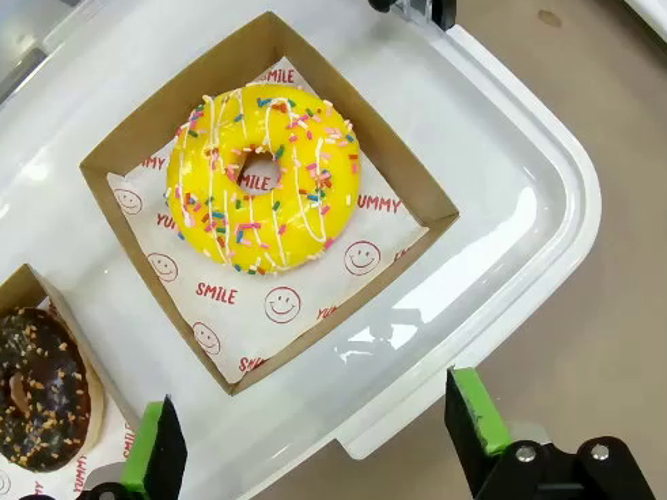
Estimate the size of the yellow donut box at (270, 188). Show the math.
True size ~ 13.7 cm
Edges: (147, 286), (371, 109)
Size in the image = sqrt((371 - 147)**2 + (286 - 109)**2) = 285 px
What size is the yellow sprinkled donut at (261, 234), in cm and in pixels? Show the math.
True size ~ 9.0 cm
Edges: (167, 179), (359, 179)
Size in the image = 359 - 167 = 192 px
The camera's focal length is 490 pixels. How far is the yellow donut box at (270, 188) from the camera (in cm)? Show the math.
Depth = focal length * true size / size in the image = 490 * 13.7 / 285 = 23.6 cm
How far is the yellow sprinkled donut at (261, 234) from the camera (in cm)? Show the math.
Depth = focal length * true size / size in the image = 490 * 9.0 / 192 = 23.0 cm
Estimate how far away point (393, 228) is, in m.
0.238
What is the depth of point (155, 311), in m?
0.252
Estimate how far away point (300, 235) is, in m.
0.213
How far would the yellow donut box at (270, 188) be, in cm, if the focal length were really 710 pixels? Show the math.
Depth = focal length * true size / size in the image = 710 * 13.7 / 285 = 34.1 cm
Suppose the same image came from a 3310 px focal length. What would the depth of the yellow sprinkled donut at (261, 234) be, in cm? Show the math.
Depth = focal length * true size / size in the image = 3310 * 9.0 / 192 = 155.2 cm
